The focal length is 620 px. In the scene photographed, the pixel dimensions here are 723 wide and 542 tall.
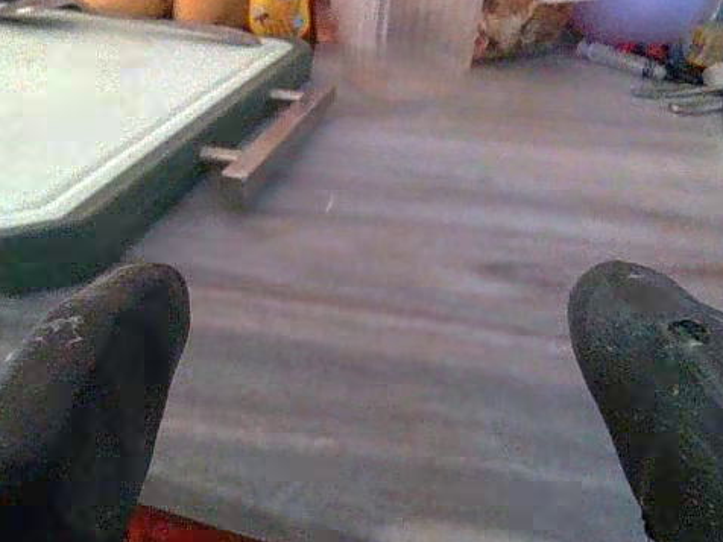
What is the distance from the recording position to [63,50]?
0.34 meters

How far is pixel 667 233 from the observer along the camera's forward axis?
0.841 feet

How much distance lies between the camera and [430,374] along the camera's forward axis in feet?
0.57

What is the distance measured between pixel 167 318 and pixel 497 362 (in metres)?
0.12

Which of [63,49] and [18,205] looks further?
[63,49]

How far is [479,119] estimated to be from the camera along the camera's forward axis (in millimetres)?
355

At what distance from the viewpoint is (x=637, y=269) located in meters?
0.10

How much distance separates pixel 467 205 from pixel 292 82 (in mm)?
161

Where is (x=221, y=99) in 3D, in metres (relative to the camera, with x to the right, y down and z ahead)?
(-0.069, -0.084, 0.296)

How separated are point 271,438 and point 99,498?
0.09 m

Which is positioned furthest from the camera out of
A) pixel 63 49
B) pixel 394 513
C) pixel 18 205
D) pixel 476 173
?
pixel 63 49

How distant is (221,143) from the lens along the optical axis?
277 mm

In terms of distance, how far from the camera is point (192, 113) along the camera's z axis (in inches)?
10.89

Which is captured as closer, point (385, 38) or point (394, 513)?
point (394, 513)

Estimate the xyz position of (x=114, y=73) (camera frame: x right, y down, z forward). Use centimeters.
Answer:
(-12.9, -10.3, 31.3)

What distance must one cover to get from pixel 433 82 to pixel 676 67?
0.22 meters

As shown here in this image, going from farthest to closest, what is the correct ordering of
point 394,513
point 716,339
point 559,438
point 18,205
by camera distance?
point 18,205 → point 559,438 → point 394,513 → point 716,339

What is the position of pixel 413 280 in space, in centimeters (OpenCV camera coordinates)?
(1.8, 0.3, 21.3)

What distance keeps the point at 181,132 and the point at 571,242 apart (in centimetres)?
16.6

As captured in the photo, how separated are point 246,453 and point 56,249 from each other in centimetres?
9.3

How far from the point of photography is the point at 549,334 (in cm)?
19.4

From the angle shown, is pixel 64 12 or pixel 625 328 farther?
pixel 64 12

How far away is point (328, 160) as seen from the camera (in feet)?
0.95
